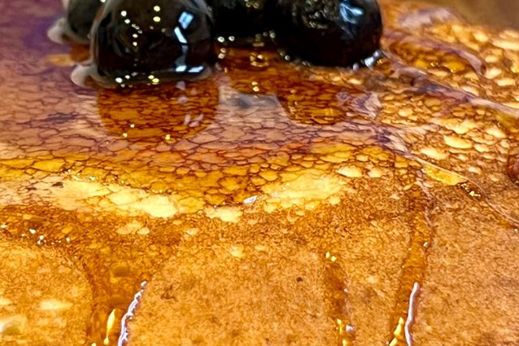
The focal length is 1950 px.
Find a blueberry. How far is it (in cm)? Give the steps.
Position in the image: (151, 35)
Opposite edges: (92, 45), (212, 23)
Span in the image = sqrt((212 - 92)^2 + (45 - 23)^2) = 122 px
Physical span ≈ 1.4 cm
Depth = focal length * physical span / span in the image = 1950 * 1.4 / 122 = 22.4 cm
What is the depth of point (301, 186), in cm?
20.5
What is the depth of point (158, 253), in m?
0.196
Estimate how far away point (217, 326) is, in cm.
18.9
